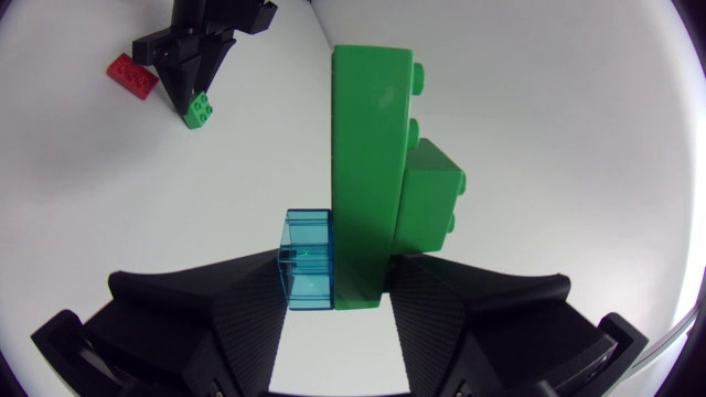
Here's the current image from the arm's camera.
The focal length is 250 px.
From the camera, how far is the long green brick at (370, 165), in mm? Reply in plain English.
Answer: In camera coordinates, the long green brick at (370, 165) has a depth of 87 millimetres.
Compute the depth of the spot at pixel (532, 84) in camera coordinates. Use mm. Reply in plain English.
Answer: The scene depth at the spot at pixel (532, 84) is 479 millimetres.
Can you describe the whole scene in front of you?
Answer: Two black gripper fingers at the bottom hold a translucent blue brick and green bricks between them. At the upper left, a second black gripper is at a small green brick, with a red brick lying nearby. The background is a plain, pale surface.
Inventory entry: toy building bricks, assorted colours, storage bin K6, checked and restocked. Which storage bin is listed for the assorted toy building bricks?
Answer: They are listed in storage bin K6.
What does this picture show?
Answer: Your black gripper is holding toy building bricks, green and translucent blue, above a pale surface, with another black gripper and a small red brick at the upper left.
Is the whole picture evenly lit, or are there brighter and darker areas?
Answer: The lighting is uneven, with a bright glare along the right side and greyer shading elsewhere.
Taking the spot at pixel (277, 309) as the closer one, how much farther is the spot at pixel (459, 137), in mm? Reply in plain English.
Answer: Seen from the camera, the spot at pixel (459, 137) lies further off than the spot at pixel (277, 309) by about 503 millimetres.
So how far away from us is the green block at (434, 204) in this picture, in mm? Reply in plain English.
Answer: The green block at (434, 204) sits 97 millimetres from the camera.
